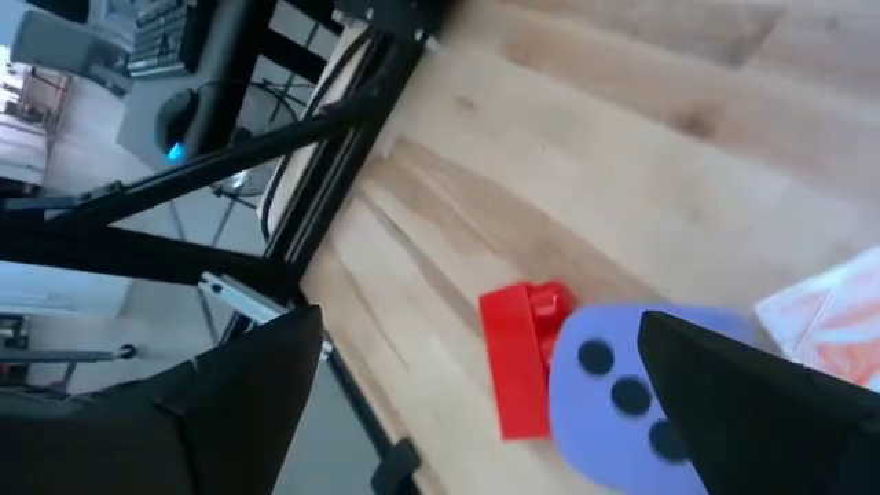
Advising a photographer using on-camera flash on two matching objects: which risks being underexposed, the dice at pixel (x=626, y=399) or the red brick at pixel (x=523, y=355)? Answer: the red brick
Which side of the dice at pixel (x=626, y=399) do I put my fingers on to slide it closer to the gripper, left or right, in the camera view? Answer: right
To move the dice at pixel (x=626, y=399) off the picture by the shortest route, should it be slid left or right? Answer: right
